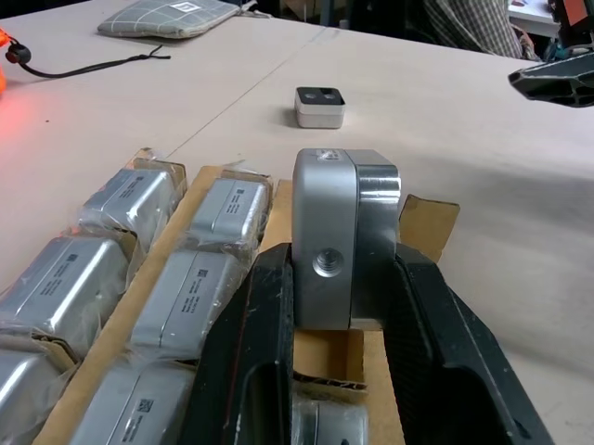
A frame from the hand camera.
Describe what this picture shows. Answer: A black gripper holds a silver metal part above a cardboard box of similar plastic-wrapped parts on a pale table, with a few other items and a person in a checked shirt in the background.
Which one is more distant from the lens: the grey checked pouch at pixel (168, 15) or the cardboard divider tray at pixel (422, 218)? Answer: the grey checked pouch
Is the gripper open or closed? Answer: Closed around a metal part
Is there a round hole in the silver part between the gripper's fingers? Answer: Yes, there is a round hole in the side of the part facing the camera.
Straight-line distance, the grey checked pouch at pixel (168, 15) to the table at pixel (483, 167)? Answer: 43.2 centimetres
